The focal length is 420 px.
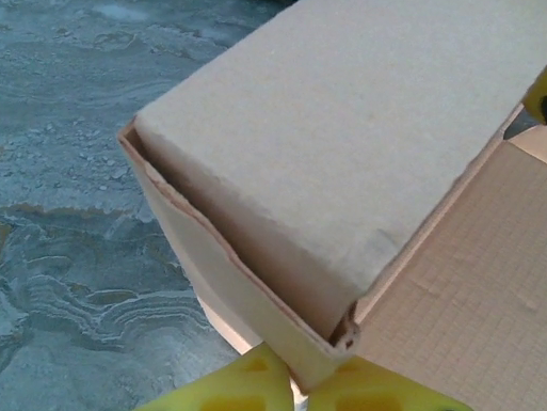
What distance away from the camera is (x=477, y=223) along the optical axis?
0.158m

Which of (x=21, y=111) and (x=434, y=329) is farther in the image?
(x=21, y=111)

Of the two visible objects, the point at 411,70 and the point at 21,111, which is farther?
the point at 21,111

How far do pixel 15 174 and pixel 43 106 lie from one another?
0.134ft

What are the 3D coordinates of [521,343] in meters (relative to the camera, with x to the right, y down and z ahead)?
(0.088, 0.049, 0.142)

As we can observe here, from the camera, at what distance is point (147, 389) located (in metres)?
0.132

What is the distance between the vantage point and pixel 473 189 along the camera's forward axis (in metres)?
0.166

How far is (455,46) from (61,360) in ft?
0.470

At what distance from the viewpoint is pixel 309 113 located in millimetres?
61

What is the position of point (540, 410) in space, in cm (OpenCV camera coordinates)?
(8.9, 6.8, 13.3)

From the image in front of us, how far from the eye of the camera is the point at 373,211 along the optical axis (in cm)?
5.4

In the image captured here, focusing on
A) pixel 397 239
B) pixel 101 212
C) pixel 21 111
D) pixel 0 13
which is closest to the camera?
pixel 397 239

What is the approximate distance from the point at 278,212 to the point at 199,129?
18mm

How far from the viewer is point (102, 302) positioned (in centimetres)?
14.8

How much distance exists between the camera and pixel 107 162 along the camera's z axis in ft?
0.601

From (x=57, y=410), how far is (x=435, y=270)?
0.437 feet

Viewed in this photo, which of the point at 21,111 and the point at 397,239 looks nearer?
the point at 397,239

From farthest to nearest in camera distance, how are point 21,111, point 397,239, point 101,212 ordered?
point 21,111 > point 101,212 > point 397,239

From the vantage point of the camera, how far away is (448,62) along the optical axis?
6.5 centimetres

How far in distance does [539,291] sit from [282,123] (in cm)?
13.8

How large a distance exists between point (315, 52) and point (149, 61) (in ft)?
0.581

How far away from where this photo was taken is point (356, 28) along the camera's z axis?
0.226 ft

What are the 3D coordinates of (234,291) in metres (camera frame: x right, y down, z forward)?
(-0.007, 0.016, 0.076)
